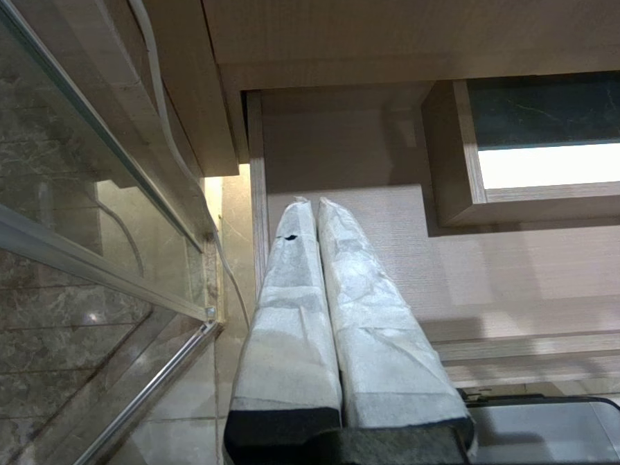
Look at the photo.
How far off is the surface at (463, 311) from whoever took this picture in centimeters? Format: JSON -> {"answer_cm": 38.1}
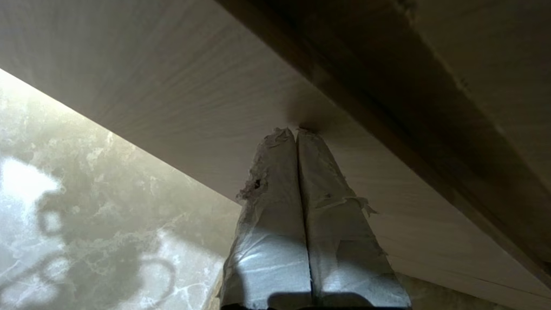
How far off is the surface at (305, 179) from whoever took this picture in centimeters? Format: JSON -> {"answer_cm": 9.9}
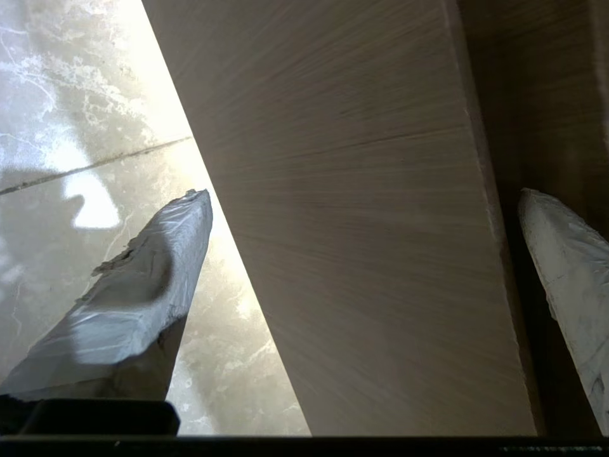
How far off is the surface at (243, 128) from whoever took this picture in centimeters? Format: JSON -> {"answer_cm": 21.4}
